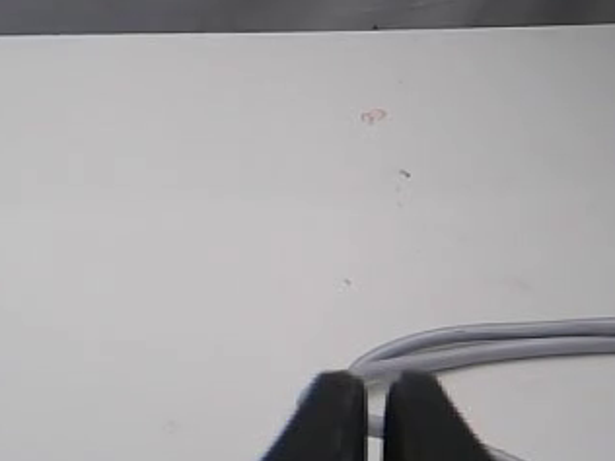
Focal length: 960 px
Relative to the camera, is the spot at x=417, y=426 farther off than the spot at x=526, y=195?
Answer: no
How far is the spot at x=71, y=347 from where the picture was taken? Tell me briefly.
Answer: I'd say 40.1 cm.
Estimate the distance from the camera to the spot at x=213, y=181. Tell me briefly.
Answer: The depth is 51.0 cm.
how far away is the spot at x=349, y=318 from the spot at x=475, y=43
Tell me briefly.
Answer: Looks like 31.4 cm.
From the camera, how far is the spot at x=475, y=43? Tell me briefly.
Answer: Close to 65.9 cm.
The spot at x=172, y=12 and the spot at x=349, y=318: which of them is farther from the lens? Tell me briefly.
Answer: The spot at x=172, y=12, by depth.
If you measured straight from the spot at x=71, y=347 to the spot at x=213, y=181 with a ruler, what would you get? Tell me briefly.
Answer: Best guess: 14.0 cm.
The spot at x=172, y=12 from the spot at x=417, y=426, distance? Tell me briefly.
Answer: 91.3 cm
